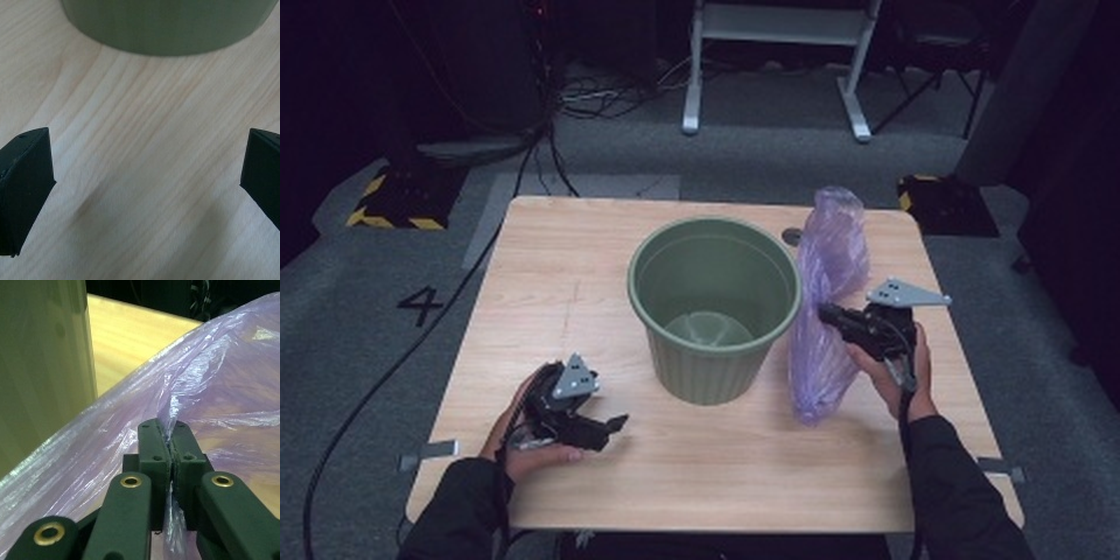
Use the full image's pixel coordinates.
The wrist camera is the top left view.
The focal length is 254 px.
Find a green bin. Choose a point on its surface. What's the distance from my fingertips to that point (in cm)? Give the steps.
Where the fingertips would meet: at (149, 144), depth ≈ 11.2 cm
Green bin: at (168, 26), depth ≈ 14.0 cm
Ahead = object depth - fingertip depth = 14.0 - 11.2 = 2.8 cm
Right of the fingertips ≈ 1.3 cm
Down from the fingertips ≈ -6.5 cm
Distance = √(ahead² + right² + down²) = √(2.8² + 1.3² + (-6.5)²) = 7.2 cm
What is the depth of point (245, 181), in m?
0.11
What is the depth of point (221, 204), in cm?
11.6
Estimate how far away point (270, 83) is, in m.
0.15
